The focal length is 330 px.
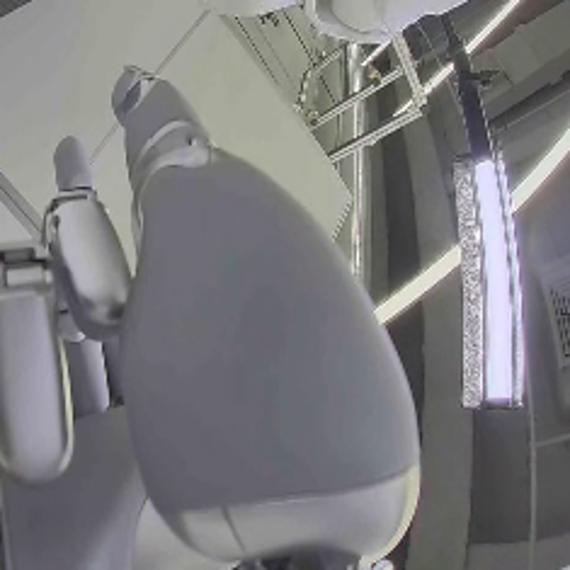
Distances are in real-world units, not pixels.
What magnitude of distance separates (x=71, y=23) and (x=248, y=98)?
28.65 inches

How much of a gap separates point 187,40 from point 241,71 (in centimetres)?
24.0

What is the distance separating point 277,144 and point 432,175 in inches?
71.73

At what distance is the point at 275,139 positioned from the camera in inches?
52.23

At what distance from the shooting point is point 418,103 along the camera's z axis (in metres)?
1.287

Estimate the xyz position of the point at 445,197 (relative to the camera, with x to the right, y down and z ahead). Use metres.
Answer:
(1.290, -0.485, 2.509)

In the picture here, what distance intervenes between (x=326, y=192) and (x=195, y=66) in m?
0.725

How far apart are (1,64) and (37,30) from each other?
14.9 cm

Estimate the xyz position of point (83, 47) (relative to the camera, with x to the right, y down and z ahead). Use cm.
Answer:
(-59.2, -59.0, 75.6)

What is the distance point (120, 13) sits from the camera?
0.839 m

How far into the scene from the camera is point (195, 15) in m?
1.071

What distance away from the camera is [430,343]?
8.021 ft

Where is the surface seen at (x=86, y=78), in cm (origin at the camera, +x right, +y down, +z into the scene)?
(-59.4, -51.2, 79.1)

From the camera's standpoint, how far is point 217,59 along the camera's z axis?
1146 millimetres

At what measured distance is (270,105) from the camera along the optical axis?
1285mm

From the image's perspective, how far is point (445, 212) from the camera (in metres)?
2.478

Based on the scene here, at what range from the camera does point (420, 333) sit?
2.520m
